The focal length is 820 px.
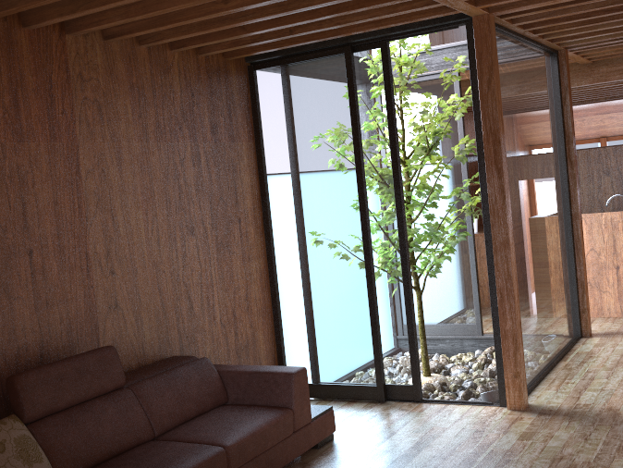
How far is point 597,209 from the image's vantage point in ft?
31.9

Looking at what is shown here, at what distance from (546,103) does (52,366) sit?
423 centimetres

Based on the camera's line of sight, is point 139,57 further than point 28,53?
Yes

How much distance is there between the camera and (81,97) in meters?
4.10

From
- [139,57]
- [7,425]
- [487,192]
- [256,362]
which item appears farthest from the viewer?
[256,362]

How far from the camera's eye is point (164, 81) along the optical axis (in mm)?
4699

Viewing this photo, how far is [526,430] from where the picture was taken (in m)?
4.45

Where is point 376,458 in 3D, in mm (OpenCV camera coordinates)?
(333, 1150, 4225)

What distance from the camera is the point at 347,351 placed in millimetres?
5367

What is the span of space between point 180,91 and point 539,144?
8.67 ft

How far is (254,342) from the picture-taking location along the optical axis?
5370 mm

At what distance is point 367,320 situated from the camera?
17.3ft

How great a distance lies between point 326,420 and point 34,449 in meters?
1.74

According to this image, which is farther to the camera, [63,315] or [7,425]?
[63,315]

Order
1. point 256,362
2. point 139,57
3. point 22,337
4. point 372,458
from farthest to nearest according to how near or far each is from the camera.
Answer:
1. point 256,362
2. point 139,57
3. point 372,458
4. point 22,337

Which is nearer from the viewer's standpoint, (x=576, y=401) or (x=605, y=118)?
(x=576, y=401)

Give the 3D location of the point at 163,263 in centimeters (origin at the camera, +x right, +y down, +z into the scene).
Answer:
(-84, 16, 459)

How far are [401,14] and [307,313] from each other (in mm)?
2069

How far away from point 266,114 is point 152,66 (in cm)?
106

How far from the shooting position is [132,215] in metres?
4.39

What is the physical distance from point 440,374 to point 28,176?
391 cm

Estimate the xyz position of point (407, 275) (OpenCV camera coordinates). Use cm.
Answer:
(60, 26, 515)

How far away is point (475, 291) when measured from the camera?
278 inches
